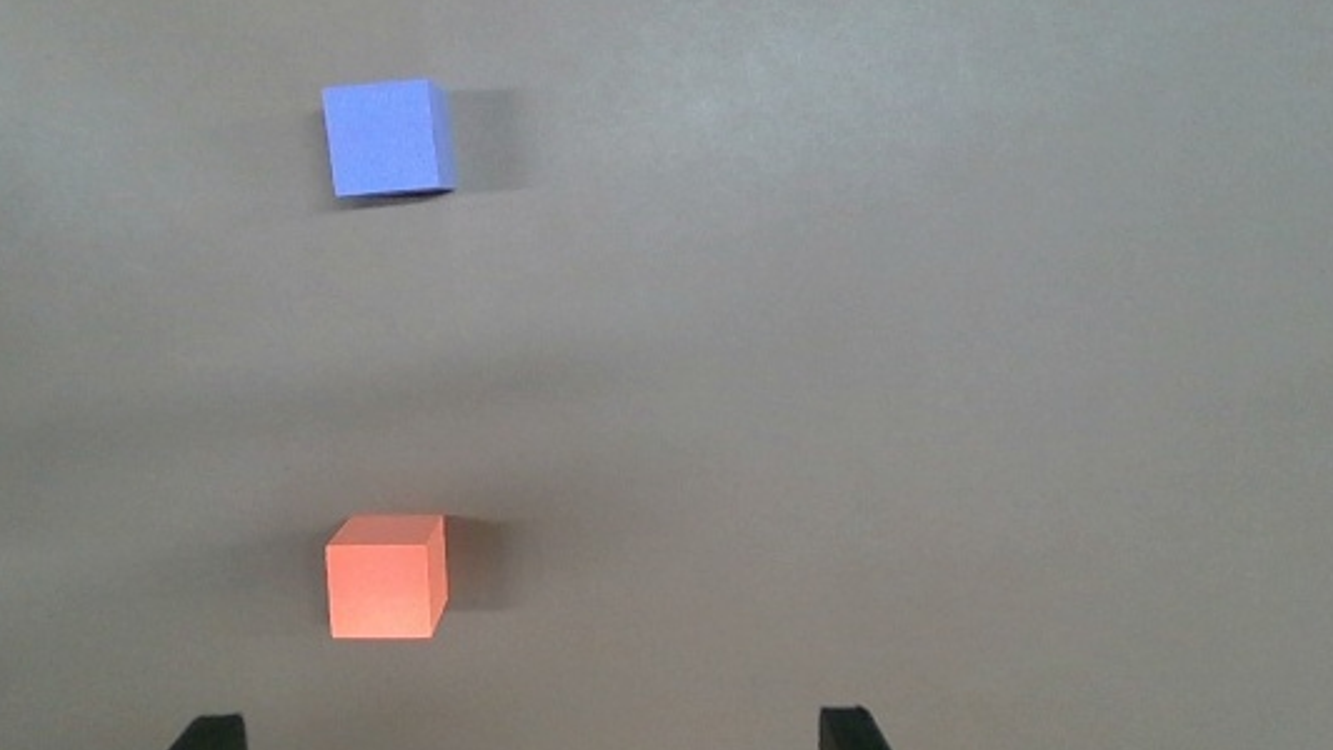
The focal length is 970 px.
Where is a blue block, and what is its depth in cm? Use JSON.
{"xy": [388, 143], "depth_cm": 53.6}
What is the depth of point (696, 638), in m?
0.647
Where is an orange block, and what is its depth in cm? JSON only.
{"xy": [383, 558], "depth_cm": 58.2}
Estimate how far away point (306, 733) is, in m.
0.667
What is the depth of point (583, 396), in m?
0.620
